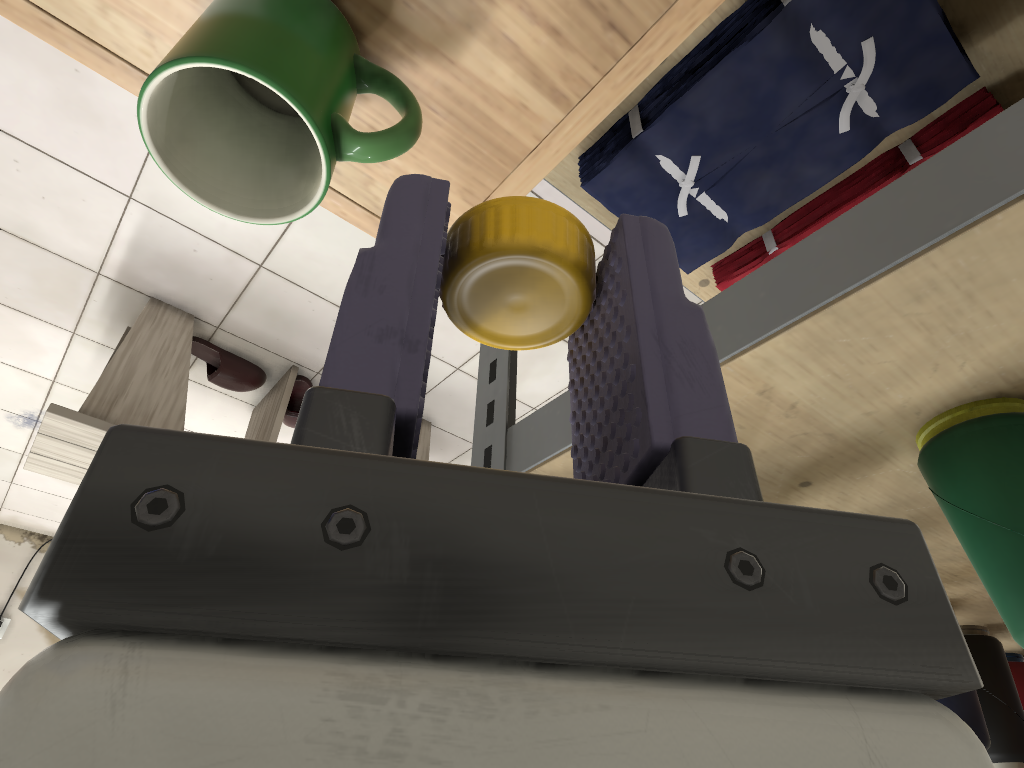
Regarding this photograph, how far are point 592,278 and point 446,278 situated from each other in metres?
0.028

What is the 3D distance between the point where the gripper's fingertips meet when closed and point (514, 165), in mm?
272

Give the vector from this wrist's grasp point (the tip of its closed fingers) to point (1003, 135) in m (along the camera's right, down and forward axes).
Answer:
(0.182, -0.069, 0.101)

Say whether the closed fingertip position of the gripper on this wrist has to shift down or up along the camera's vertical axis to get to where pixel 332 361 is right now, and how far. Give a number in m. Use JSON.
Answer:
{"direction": "down", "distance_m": 0.021}

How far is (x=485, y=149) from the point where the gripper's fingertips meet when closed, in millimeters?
268

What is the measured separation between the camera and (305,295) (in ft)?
5.238

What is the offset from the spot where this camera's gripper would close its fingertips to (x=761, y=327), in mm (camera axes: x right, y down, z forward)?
(113, -2, 153)

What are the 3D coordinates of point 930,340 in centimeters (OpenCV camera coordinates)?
(18.6, -1.9, 27.6)

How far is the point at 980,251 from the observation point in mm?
235

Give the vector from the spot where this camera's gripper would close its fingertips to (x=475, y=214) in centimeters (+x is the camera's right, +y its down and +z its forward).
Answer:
(-0.8, -0.8, -1.2)

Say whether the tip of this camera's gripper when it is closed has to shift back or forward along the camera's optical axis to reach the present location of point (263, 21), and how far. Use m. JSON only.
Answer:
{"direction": "forward", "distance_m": 0.134}

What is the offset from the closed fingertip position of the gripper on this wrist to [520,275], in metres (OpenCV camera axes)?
(0.001, 0.003, -0.014)

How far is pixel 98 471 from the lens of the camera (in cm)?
6.0

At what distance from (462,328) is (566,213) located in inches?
1.22

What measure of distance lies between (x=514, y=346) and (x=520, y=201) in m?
0.030

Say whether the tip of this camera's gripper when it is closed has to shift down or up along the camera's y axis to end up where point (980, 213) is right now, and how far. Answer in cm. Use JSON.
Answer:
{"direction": "up", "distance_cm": 3.8}

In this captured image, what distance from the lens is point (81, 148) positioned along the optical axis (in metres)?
1.276

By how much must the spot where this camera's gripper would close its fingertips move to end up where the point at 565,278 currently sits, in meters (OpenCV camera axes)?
(0.009, 0.004, -0.013)

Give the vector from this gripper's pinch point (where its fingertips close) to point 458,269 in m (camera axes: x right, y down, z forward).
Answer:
(-0.011, 0.003, -0.015)

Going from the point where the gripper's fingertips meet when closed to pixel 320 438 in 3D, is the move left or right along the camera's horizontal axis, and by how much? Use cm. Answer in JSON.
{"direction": "left", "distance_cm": 2.4}
